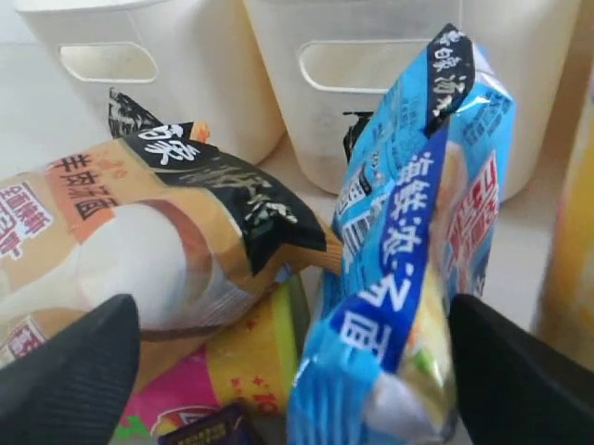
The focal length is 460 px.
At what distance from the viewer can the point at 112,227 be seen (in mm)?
162

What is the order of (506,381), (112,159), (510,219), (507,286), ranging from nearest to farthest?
(506,381), (112,159), (507,286), (510,219)

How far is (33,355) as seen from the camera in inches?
3.30

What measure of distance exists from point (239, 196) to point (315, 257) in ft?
0.120

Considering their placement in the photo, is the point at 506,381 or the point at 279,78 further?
the point at 279,78

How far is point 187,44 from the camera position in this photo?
0.274m

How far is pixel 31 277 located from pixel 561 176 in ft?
0.977

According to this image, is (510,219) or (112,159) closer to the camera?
(112,159)

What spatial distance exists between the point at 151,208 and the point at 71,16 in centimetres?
17.8

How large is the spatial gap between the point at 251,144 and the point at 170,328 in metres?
0.208

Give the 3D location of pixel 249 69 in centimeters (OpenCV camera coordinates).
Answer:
(-3.1, -9.0, 30.8)

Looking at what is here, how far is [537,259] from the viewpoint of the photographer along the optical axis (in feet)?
0.840

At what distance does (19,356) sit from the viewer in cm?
13.8

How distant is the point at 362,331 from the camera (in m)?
0.081

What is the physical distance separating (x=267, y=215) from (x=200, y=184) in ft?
0.110

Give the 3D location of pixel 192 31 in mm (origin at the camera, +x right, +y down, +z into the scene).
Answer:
(-60, -101, 270)

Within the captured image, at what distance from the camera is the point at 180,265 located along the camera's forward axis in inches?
6.05

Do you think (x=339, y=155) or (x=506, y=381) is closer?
(x=506, y=381)

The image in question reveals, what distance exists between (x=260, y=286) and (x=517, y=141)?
164 mm

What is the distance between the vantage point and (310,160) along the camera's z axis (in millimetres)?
304

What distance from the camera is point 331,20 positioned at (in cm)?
21.2

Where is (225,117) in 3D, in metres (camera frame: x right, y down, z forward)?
(-0.048, -0.059, 0.315)

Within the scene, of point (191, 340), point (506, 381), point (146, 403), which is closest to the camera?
point (506, 381)
